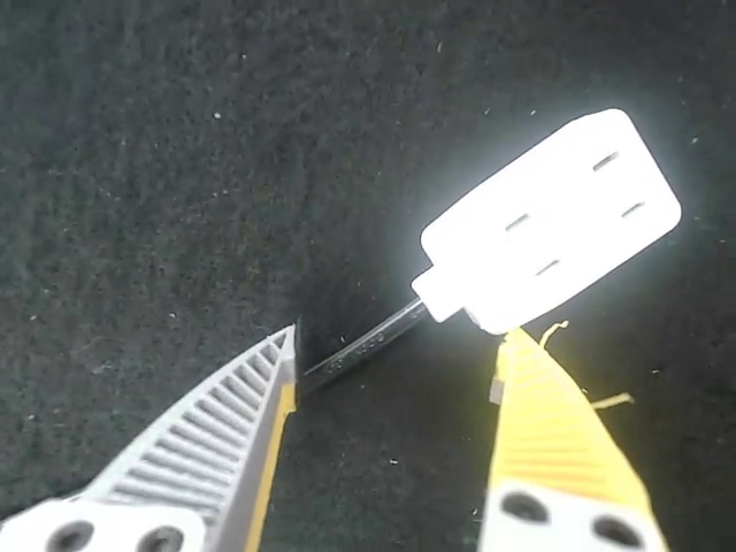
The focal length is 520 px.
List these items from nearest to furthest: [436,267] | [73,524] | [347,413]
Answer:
1. [73,524]
2. [436,267]
3. [347,413]

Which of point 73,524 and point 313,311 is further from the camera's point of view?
point 313,311

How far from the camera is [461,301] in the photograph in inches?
4.52

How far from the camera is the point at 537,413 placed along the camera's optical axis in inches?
3.71

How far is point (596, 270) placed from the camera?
108 millimetres

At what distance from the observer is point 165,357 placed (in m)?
0.13

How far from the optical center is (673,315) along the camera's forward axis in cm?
13.8

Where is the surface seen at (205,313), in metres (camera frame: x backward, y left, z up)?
(-0.129, 0.037, -0.011)

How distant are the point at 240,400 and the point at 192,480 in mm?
19

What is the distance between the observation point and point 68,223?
0.12 metres

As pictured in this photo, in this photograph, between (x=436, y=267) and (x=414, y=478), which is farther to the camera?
(x=414, y=478)

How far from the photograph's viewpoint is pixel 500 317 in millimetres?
113

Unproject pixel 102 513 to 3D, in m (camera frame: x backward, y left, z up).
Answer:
(-0.071, 0.034, -0.033)

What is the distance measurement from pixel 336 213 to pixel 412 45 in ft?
0.14

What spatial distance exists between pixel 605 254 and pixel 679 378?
58 mm

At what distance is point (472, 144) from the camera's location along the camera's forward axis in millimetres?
127

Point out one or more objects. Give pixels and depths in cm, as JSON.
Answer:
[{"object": "white outlet", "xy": [552, 220], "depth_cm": 10.6}]

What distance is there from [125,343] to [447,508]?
0.309ft
